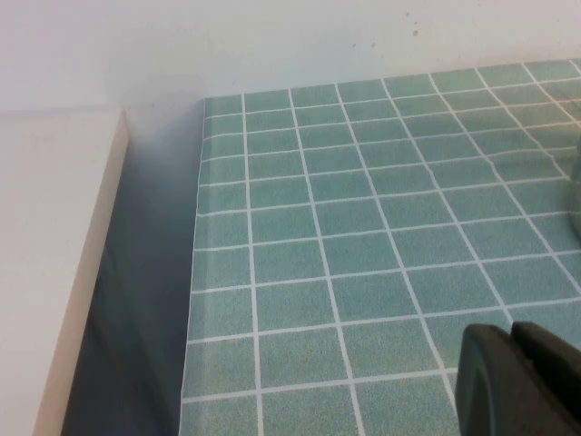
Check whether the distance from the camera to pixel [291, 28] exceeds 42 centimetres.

Yes.

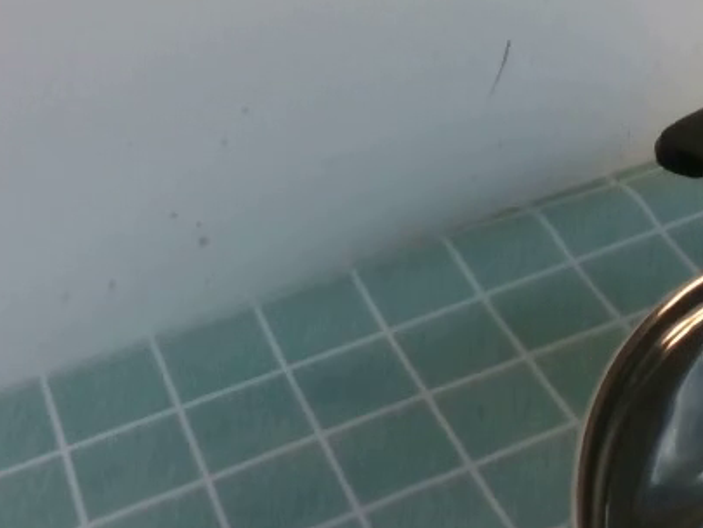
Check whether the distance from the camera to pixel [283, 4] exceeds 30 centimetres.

Yes.

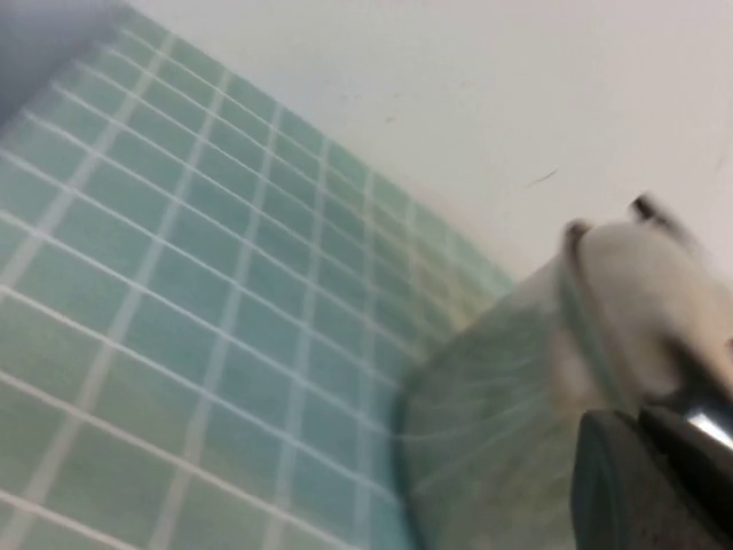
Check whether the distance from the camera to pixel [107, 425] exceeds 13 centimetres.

Yes.

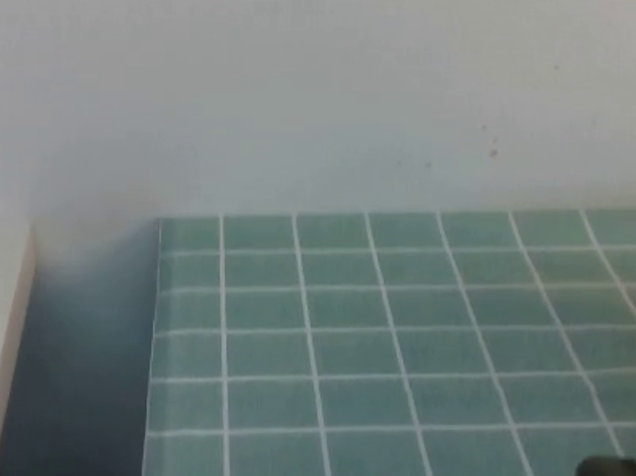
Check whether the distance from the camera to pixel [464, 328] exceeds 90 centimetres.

No.

